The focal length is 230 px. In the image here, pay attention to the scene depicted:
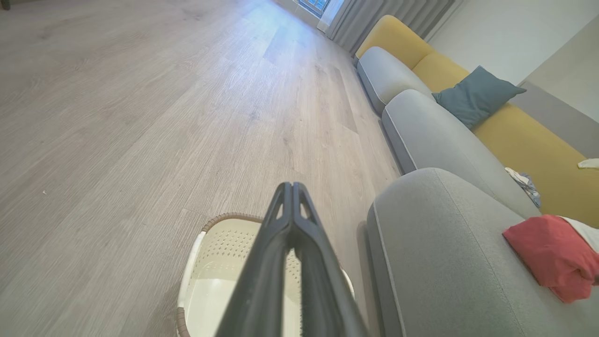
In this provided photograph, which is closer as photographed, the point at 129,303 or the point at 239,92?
the point at 129,303

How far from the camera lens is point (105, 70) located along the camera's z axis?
27.93 inches

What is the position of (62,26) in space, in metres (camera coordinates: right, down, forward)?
(-0.800, -0.462, 0.735)

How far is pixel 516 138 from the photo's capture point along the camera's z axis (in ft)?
4.605

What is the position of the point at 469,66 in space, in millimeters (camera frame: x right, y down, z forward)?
(1844, -1021, 2398)

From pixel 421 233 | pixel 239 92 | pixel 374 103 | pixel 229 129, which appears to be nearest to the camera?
pixel 421 233

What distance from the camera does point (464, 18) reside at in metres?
2.756

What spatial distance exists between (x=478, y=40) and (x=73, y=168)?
3431 mm

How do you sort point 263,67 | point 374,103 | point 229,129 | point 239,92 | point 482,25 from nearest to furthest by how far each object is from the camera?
point 229,129
point 239,92
point 263,67
point 374,103
point 482,25

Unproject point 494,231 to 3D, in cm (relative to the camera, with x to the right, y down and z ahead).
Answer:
(43.0, 15.4, 48.5)

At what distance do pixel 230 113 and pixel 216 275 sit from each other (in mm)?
600

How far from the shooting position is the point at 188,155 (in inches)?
25.89

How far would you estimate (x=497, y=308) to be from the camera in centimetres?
37.1

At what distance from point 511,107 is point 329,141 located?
141.4 centimetres

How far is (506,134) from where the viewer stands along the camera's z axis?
1.470m

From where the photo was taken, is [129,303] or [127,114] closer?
[129,303]

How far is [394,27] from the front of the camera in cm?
255.0

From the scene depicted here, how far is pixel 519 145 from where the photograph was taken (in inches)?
53.83

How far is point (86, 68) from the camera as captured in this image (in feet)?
2.213

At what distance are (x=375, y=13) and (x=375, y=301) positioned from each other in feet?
12.031

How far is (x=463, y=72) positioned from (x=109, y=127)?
254.3 cm

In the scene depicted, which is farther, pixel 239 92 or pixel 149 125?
pixel 239 92

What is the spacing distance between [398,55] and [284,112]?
2.241 metres
